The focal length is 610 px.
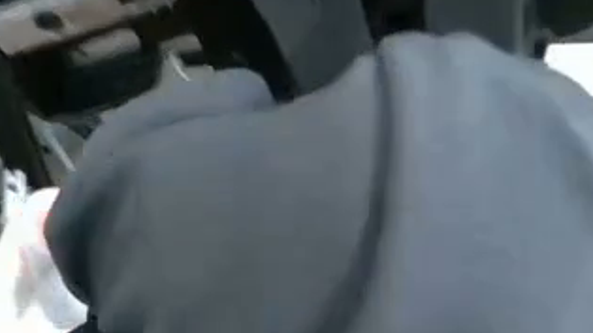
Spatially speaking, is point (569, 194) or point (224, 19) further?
point (224, 19)

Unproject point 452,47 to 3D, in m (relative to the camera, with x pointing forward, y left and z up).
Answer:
(0.067, -0.016, 0.012)

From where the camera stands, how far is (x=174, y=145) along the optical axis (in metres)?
0.069

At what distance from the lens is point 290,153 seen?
65 mm

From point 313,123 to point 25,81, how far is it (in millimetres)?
102

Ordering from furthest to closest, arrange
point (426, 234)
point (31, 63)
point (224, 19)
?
1. point (31, 63)
2. point (224, 19)
3. point (426, 234)

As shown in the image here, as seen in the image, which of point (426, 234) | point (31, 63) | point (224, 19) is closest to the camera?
point (426, 234)

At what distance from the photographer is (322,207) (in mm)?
61

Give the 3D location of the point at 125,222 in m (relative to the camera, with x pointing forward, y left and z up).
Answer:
(0.069, 0.020, -0.006)

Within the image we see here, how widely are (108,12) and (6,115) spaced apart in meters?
0.521

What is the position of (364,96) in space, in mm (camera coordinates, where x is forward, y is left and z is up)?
(66, -7, 7)

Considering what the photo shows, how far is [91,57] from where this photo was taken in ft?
0.487

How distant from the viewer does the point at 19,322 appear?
1.674 feet

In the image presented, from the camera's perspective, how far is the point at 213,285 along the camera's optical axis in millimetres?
63

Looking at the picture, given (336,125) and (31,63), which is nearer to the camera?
(336,125)

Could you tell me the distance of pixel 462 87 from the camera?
2.51 inches

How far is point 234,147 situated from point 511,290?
0.103ft

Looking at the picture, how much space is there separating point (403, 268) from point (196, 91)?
0.037 meters

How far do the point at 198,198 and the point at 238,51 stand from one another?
51 millimetres

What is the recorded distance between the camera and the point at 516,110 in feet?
0.209

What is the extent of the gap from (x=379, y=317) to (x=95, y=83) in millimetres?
115

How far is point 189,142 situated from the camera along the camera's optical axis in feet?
0.225

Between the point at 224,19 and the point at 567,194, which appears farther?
the point at 224,19
